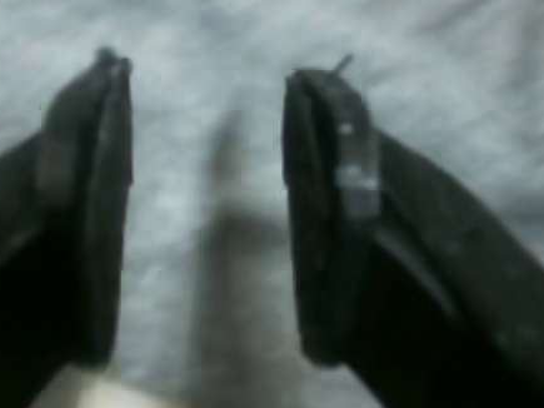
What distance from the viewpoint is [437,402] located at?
2.94 inches

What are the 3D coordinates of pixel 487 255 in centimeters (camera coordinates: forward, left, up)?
(7.3, -2.2, -0.5)

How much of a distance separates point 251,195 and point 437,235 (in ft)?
0.31

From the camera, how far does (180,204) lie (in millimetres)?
161

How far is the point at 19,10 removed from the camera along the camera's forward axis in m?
0.14

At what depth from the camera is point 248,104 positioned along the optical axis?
165mm

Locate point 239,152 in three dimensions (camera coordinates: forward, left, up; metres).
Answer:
(0.164, 0.008, 0.013)

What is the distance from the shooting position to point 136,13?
0.15 m

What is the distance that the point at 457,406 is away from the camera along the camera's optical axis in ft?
0.23

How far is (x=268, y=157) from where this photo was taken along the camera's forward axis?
0.17m

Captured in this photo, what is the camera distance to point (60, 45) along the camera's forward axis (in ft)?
0.49

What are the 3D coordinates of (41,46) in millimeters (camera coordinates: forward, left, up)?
(147, 52, 35)

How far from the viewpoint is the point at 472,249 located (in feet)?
0.24
